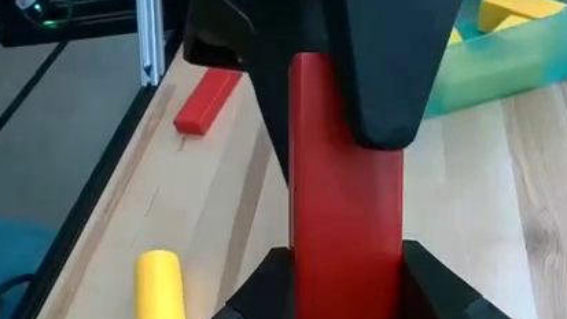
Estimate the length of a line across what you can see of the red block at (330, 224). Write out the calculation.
True span ≈ 2.4 cm
Endpoints: (291, 224), (401, 224)
Span in pixels = 401 - 291 = 110 px
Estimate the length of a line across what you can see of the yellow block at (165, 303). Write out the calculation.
True span ≈ 2.8 cm
Endpoints: (136, 305), (183, 303)
Span in pixels = √((183 - 136)² + (305 - 303)²) = 47 px
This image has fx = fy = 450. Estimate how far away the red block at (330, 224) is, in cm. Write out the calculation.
Depth = focal length × true span / span in pixels = 450 × 2.4 / 110 = 9.8 cm
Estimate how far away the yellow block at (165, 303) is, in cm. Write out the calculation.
Depth = focal length × true span / span in pixels = 450 × 2.8 / 47 = 26.8 cm
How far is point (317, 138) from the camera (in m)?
0.097
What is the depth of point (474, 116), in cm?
34.3
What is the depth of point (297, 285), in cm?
9.8
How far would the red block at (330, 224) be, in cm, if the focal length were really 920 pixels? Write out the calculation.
Depth = focal length × true span / span in pixels = 920 × 2.4 / 110 = 20.1 cm
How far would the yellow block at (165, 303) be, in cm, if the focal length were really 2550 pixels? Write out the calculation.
Depth = focal length × true span / span in pixels = 2550 × 2.8 / 47 = 151.9 cm
